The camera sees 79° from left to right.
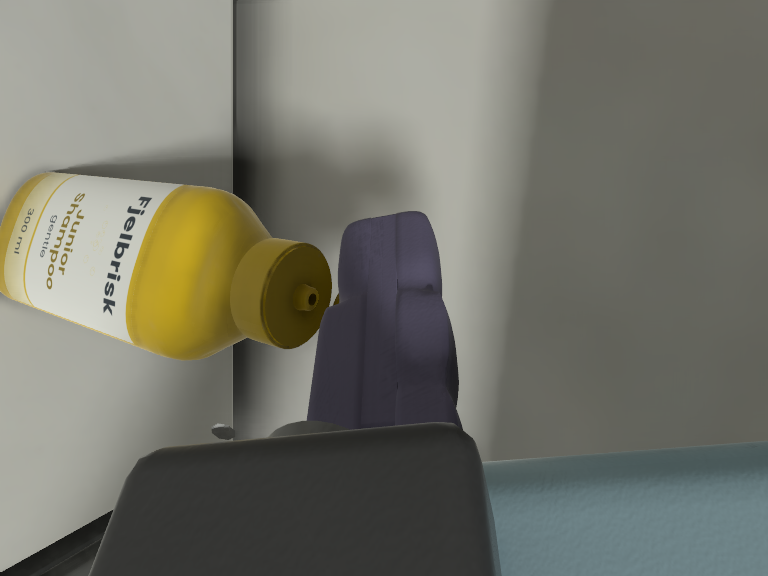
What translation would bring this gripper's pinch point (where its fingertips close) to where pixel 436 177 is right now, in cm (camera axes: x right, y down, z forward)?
(3.4, -6.5, 20.9)

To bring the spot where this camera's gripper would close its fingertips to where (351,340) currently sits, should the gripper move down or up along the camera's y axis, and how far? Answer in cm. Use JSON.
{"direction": "down", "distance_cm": 2.3}

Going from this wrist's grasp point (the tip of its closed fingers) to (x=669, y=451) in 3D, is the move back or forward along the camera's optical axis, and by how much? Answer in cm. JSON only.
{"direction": "back", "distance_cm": 6.5}

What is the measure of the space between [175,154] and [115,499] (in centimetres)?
25.4

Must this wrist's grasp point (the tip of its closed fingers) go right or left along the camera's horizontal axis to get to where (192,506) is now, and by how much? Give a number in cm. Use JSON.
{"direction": "left", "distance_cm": 1.8}

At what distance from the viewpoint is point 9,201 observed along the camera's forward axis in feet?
0.830

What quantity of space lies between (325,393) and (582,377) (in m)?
0.259

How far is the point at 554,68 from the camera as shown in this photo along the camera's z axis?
0.279 meters

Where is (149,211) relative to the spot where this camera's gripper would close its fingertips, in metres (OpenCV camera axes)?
(-0.101, -0.019, 0.076)

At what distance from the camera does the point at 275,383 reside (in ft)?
1.446

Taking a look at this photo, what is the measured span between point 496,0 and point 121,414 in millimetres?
375

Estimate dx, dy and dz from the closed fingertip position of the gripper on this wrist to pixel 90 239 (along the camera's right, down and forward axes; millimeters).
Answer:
(-133, -9, 88)

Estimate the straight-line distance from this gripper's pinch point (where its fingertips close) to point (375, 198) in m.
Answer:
0.243

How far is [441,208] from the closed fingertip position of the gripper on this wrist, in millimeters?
219

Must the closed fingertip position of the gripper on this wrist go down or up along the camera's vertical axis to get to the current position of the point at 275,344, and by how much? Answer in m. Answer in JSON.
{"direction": "down", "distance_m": 0.033}

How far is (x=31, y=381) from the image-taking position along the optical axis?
27.7 cm

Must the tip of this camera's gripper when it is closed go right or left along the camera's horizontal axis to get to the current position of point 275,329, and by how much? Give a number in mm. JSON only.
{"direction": "left", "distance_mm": 42}

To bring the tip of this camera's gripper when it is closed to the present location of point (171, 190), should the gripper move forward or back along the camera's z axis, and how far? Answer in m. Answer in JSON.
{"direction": "forward", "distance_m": 0.080}

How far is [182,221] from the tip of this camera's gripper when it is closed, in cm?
10.7

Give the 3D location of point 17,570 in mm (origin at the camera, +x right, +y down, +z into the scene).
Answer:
(-253, 195, 321)
